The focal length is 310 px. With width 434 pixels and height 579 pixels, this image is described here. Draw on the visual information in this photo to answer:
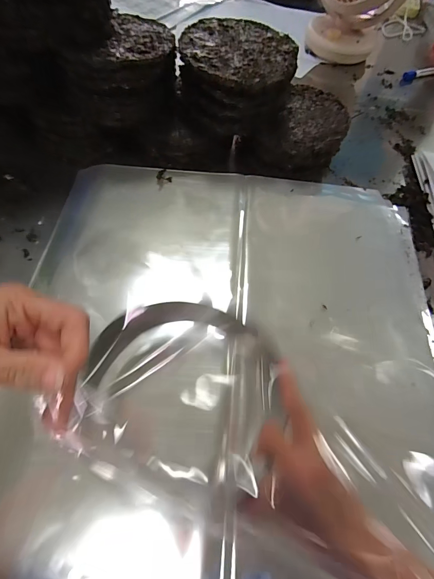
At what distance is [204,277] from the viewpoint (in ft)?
1.619

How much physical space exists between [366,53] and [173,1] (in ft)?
1.993

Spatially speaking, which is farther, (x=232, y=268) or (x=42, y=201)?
(x=42, y=201)

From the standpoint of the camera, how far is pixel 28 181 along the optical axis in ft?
1.995

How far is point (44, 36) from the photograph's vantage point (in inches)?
17.14

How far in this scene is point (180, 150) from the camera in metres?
0.567

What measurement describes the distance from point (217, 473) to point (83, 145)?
0.602m

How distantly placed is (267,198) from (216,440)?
410mm

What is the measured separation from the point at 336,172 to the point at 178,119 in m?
0.345

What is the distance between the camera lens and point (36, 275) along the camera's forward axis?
1.618 feet

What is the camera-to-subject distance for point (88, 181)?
0.590 meters

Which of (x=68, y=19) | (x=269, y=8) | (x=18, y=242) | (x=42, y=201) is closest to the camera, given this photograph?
(x=68, y=19)

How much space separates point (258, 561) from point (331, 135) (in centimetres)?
64.9

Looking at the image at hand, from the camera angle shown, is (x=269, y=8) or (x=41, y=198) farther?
(x=269, y=8)

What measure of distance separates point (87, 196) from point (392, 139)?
0.678 meters

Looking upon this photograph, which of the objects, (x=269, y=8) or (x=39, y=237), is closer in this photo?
(x=39, y=237)

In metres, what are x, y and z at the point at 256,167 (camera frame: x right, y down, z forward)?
(0.079, -0.242, 0.619)

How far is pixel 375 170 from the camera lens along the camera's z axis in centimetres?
66.3

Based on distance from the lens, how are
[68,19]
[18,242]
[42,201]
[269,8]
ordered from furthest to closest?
1. [269,8]
2. [42,201]
3. [18,242]
4. [68,19]

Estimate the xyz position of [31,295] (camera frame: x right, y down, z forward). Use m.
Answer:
(-0.116, 0.004, 0.195)

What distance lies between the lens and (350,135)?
72.4cm

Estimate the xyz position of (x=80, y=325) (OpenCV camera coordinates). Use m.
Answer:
(-0.085, 0.023, 0.194)

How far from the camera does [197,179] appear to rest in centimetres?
58.7
